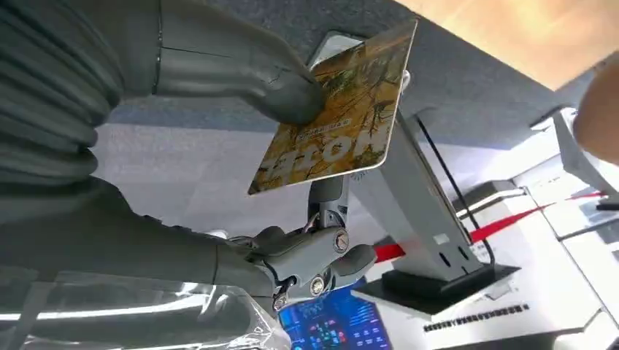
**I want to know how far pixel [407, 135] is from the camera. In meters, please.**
Its depth is about 1.492 meters.

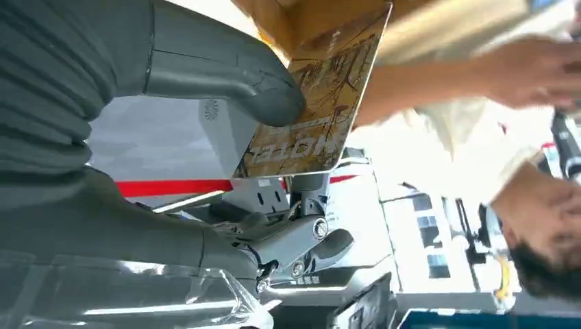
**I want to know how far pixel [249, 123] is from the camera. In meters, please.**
Its depth is about 1.242 meters.

